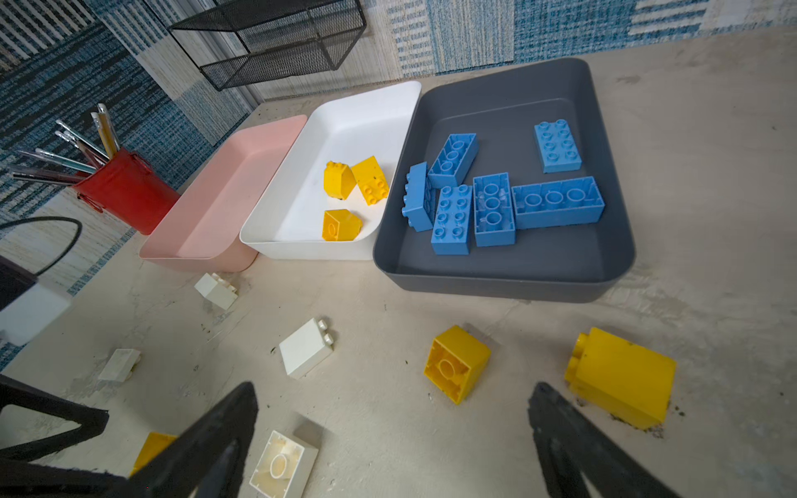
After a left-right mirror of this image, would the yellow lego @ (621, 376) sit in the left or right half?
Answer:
Left.
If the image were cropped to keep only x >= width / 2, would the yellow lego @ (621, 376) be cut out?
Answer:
No.
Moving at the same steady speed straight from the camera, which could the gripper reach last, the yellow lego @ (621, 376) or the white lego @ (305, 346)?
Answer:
The white lego.
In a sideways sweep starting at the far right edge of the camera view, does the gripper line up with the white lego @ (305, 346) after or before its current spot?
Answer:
After.
